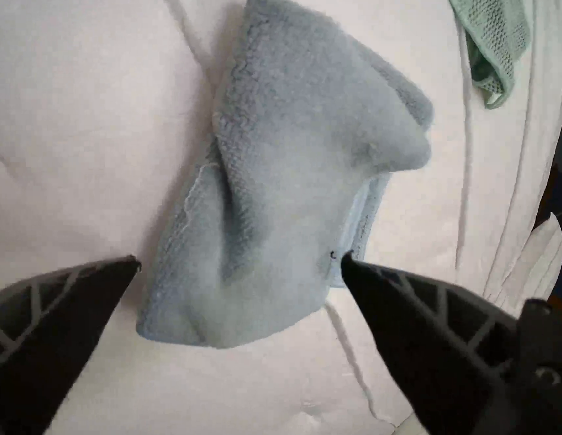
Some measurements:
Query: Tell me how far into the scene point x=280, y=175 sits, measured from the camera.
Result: Roughly 0.122m.
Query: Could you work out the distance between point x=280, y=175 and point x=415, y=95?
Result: Roughly 0.114m.
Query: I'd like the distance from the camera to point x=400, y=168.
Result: Roughly 0.174m.
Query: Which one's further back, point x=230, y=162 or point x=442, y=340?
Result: Point x=230, y=162.
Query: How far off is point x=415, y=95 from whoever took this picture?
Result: Roughly 0.183m.
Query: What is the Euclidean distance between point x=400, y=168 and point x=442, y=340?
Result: Roughly 0.120m.
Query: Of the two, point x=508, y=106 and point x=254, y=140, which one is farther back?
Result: Point x=508, y=106.
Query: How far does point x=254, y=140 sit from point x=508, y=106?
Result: Roughly 0.410m.
